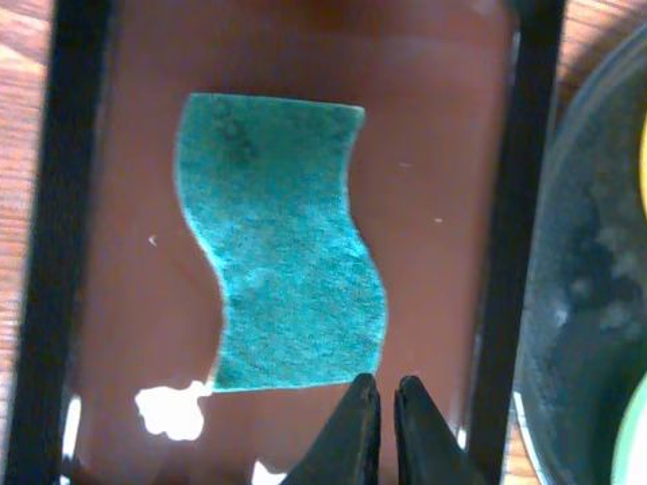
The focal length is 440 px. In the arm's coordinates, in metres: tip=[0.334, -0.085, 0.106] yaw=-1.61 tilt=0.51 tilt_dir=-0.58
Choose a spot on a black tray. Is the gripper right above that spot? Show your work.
Black tray: pixel (613, 310)
Where the gripper would land: (318, 310)
Gap right in the image ≈ 0.165 m
Gap up in the image ≈ -0.006 m
Image right, in the arm's axes = (cos(yaw), sin(yaw)) = (cos(-1.61), sin(-1.61)) = (-0.039, -0.999)
Image up, in the arm's axes = (-sin(yaw), cos(yaw)) = (0.999, -0.039)
Move = gap right × image right + gap up × image up = 0.165 × (-0.039, -0.999) + (-0.006) × (0.999, -0.039) = (-0.012, -0.165) m
New position = tip + move = (0.334, -0.085) + (-0.012, -0.165) = (0.322, -0.250) m
Length of the move = √((-0.012)² + (-0.165)²) = 0.165 m
Lined up (within 0.02 m)? 0.165 ≥ 0.02, so no
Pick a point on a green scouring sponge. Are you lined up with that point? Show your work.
Green scouring sponge: pixel (263, 154)
Where the gripper would land: (318, 310)
Gap right in the image ≈ -0.025 m
Gap up in the image ≈ 0.070 m
Image right, in the arm's axes = (cos(yaw), sin(yaw)) = (cos(-1.61), sin(-1.61)) = (-0.039, -0.999)
Image up, in the arm's axes = (-sin(yaw), cos(yaw)) = (0.999, -0.039)
Move = gap right × image right + gap up × image up = -0.025 × (-0.039, -0.999) + 0.070 × (0.999, -0.039) = (0.071, 0.022) m
New position = tip + move = (0.334, -0.085) + (0.071, 0.022) = (0.405, -0.063) m
Length of the move = √(0.071² + 0.022²) = 0.074 m
Lined up (within 0.02 m)? 0.074 ≥ 0.02, so no
